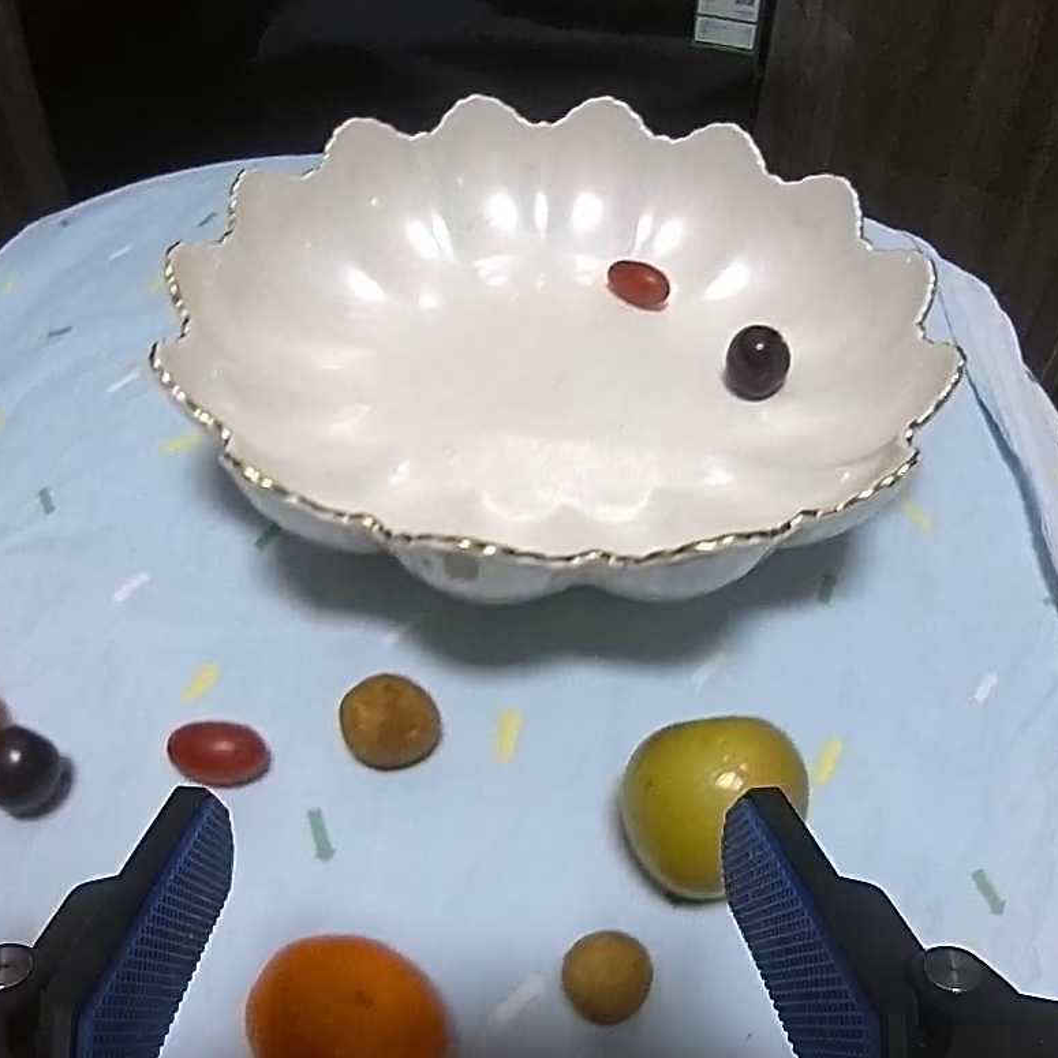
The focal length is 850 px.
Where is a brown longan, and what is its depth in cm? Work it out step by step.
Pixel: (389, 720)
Endpoints: (340, 730), (439, 713)
Size in pixels = sqrt((439 - 340)^2 + (730 - 713)^2) = 100 px
Actual size: about 2.8 cm
Depth = focal length * actual size / size in pixels = 850 * 2.8 / 100 = 23.8 cm
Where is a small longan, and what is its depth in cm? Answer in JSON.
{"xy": [604, 975], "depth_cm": 18.0}
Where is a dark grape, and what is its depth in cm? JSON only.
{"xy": [755, 361], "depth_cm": 30.5}
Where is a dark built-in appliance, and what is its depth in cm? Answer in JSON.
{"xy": [397, 25], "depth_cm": 51.3}
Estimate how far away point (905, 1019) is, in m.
0.067
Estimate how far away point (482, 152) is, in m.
0.368
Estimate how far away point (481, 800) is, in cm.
22.7
